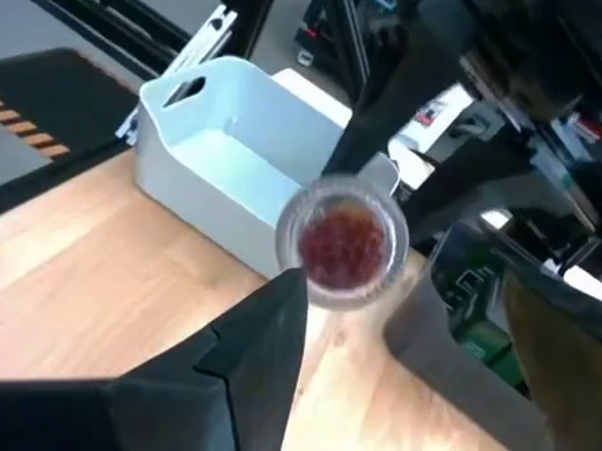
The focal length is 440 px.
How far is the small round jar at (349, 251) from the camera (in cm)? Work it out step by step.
Physical size ≈ 3.9 cm
Edge pixels: (306, 188), (379, 294)
Size in pixels = √((379 - 306)² + (294 - 188)²) = 129 px
Depth = focal length · physical size / size in pixels = 440 · 3.9 / 129 = 13.3 cm
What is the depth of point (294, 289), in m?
0.090
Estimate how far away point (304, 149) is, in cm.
42.5
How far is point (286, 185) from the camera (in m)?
0.435
